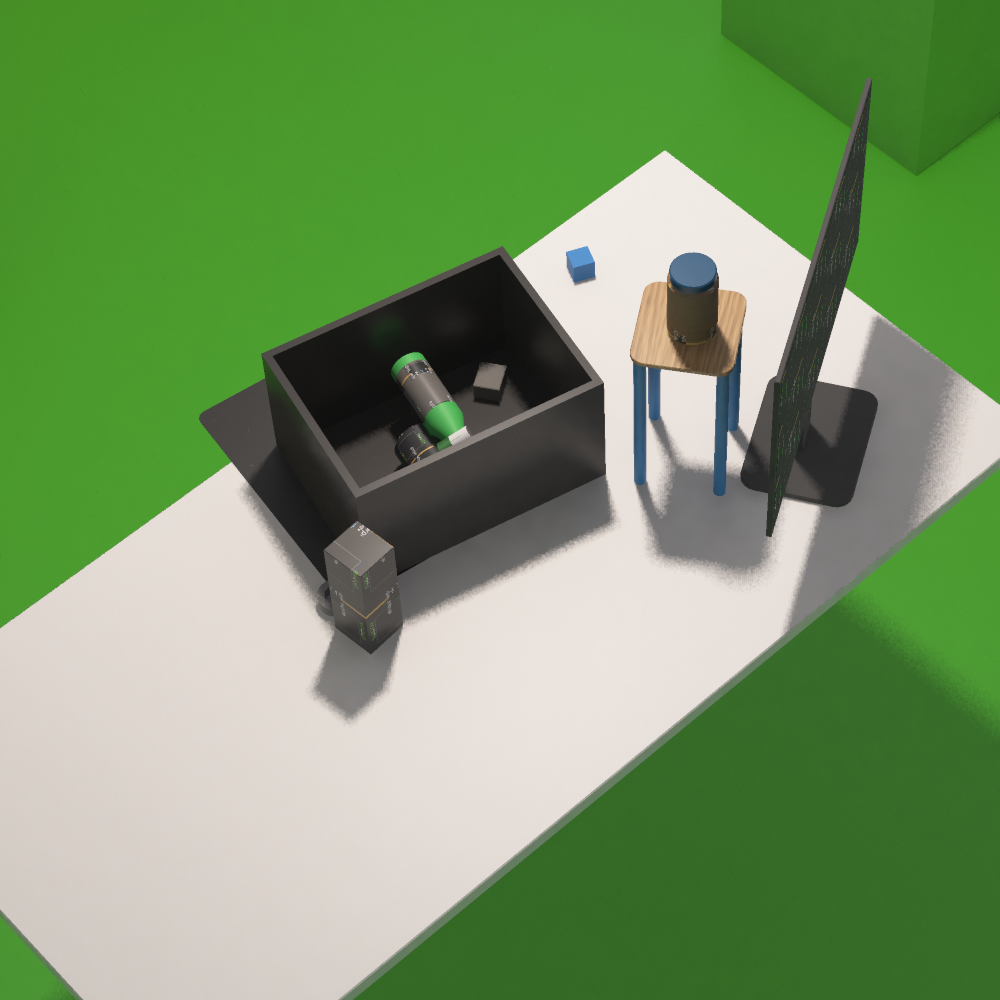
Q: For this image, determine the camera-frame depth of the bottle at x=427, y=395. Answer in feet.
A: 14.3 feet
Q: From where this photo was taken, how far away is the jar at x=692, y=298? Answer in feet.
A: 13.4 feet
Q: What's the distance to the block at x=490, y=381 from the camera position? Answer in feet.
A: 14.7 feet
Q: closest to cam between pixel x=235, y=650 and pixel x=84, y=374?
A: Pixel x=235, y=650
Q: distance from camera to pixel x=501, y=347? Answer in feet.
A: 15.0 feet
